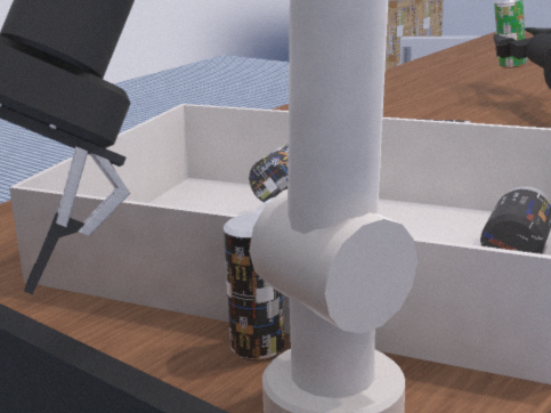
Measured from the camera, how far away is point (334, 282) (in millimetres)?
616

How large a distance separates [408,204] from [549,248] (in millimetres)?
213

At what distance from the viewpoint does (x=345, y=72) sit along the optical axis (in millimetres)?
593

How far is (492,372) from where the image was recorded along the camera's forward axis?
2.544 ft

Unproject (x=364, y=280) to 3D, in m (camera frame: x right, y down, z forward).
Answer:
(0.066, 0.055, 0.634)

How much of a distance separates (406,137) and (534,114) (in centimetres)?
54.1

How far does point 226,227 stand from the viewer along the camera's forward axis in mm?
773

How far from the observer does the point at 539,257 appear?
2.365ft

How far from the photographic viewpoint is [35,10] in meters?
0.482

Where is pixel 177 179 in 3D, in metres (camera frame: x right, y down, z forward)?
(-0.151, -0.041, 1.283)

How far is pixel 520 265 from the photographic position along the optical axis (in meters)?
0.730

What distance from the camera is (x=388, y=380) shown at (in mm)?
705

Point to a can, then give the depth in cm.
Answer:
[510,25], 164.9 cm
